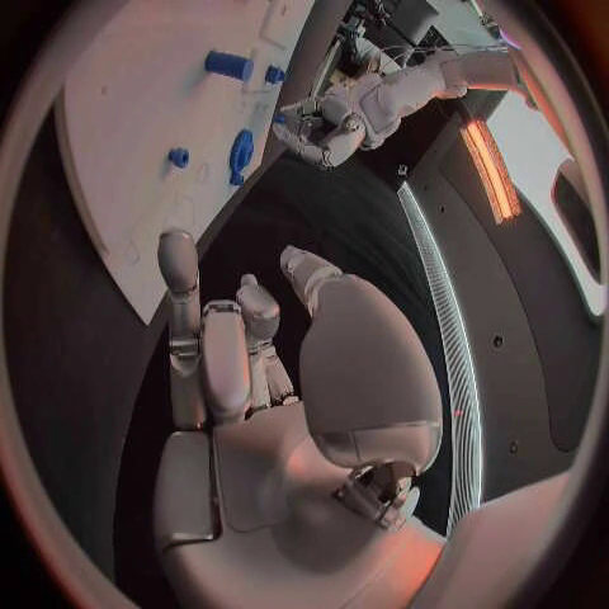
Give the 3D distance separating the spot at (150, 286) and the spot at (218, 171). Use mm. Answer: 157
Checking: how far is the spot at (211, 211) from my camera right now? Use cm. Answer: 24
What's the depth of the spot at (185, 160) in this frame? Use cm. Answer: 10
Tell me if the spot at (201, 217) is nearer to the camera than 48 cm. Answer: yes
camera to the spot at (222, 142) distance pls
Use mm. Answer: 173
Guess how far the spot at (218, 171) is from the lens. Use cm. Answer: 20
